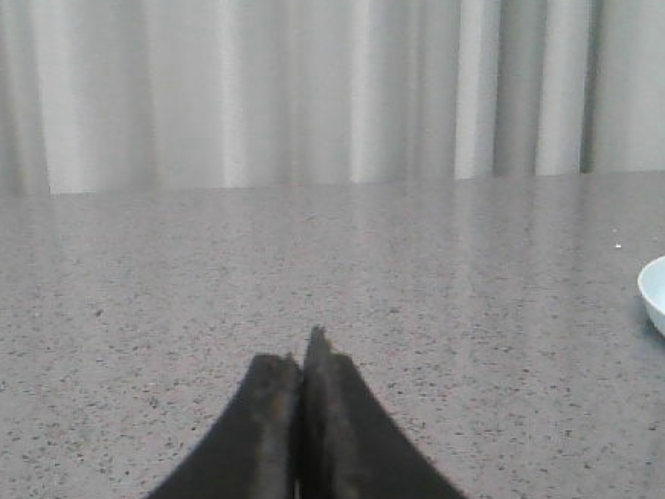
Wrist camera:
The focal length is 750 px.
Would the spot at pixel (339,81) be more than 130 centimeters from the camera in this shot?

no

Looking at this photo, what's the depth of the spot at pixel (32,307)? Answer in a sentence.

From the look of it, the spot at pixel (32,307) is 45.1 centimeters from the camera.

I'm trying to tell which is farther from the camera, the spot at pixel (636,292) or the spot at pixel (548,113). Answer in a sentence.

Of the pair the spot at pixel (636,292) and the spot at pixel (548,113), the one farther out is the spot at pixel (548,113).

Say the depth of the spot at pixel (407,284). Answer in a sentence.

Looking through the camera, the spot at pixel (407,284) is about 48.0 centimeters away.

